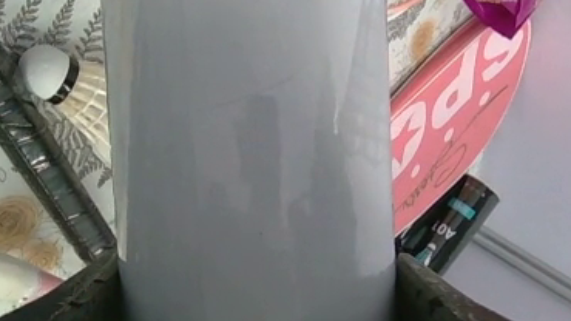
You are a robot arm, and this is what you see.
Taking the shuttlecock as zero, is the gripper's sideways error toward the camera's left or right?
right
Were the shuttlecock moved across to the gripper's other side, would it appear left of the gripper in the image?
no
